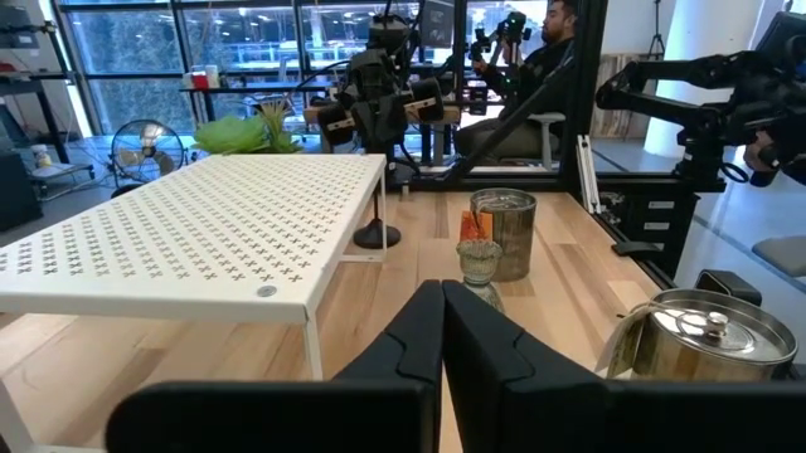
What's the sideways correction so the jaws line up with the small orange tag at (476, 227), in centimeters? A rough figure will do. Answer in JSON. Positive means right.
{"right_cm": 7}
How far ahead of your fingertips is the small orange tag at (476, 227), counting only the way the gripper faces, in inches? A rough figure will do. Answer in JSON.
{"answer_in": 14}
